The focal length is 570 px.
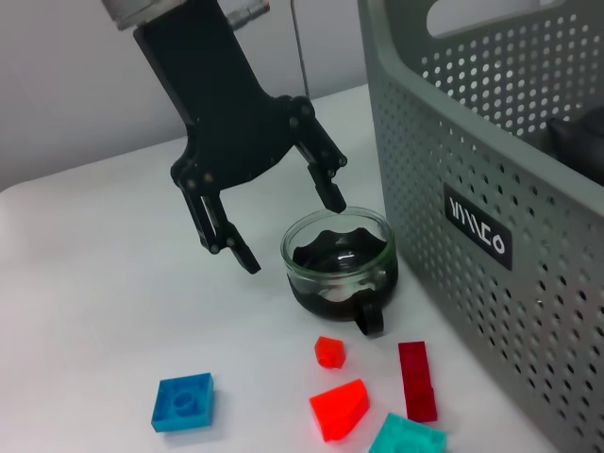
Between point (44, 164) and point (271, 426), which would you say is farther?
point (44, 164)

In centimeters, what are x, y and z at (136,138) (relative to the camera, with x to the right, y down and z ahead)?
(-20.1, -10.8, 67.3)

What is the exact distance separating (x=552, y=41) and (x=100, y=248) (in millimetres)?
401

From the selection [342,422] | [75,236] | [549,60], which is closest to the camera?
[342,422]

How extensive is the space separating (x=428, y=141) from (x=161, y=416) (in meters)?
0.21

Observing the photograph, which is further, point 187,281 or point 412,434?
point 187,281

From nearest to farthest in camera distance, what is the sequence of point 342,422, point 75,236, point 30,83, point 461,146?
point 461,146 → point 342,422 → point 75,236 → point 30,83

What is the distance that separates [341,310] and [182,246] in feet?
0.58

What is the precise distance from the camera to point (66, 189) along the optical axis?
0.60 meters

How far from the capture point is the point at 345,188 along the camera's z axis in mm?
509

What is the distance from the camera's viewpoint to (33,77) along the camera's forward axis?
2.002 feet

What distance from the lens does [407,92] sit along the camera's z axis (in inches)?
11.12

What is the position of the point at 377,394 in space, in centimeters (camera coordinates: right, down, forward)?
(4.0, 9.3, 32.7)

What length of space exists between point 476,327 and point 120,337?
0.794 feet

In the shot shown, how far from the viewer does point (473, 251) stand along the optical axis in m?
0.28

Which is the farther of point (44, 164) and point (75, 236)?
point (44, 164)

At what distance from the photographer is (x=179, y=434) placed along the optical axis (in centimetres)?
32.9

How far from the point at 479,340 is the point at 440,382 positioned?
0.118 ft

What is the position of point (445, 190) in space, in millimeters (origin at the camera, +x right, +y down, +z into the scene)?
(70, -20, 288)

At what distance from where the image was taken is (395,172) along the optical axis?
1.178ft

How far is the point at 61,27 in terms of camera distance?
23.25 inches

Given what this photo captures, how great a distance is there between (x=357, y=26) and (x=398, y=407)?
0.49 meters

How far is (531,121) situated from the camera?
46.1cm
